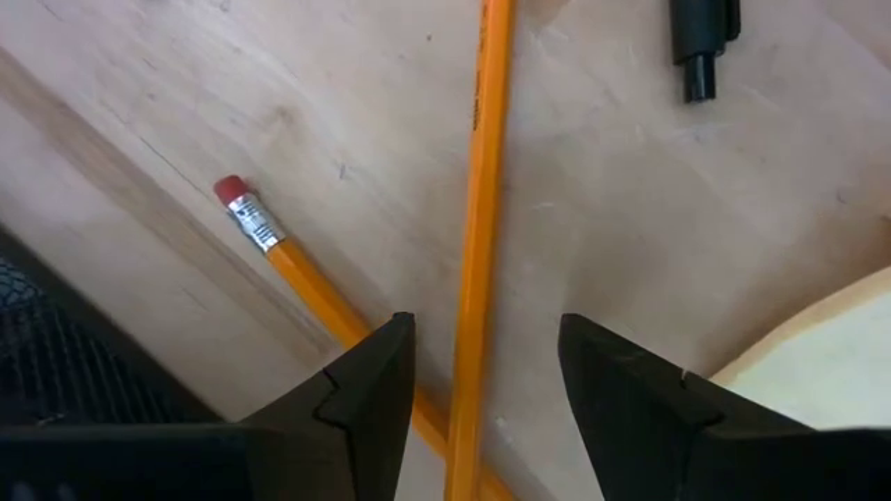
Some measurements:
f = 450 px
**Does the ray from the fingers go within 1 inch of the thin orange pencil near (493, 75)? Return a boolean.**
False

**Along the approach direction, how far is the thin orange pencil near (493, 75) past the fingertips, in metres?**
Something like 0.014 metres.

